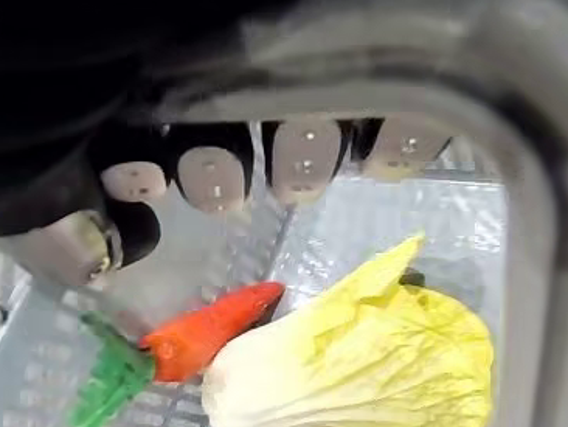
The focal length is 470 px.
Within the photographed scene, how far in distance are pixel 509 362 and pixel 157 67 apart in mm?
87

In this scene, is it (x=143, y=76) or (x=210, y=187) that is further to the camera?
(x=210, y=187)

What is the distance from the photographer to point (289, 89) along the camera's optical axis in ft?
0.216

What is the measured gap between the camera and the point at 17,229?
0.075 meters

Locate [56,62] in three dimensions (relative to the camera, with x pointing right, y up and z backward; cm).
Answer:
(-2.7, 1.8, -5.3)

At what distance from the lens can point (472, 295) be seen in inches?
13.40

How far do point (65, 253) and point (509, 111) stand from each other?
7.8 cm

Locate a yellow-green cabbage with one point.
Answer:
(367, 368)

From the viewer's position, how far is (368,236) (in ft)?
1.279

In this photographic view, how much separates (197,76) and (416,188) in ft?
1.155

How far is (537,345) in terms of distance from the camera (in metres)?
0.093

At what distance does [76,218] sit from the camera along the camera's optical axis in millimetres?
81

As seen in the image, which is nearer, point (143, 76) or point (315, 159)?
point (143, 76)

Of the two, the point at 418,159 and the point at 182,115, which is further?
the point at 418,159

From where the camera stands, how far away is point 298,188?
10.3 cm

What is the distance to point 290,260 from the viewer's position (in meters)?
0.399

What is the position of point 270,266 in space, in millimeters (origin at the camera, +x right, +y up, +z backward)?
(-12, -44, -392)

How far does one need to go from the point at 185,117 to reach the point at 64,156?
0.019m
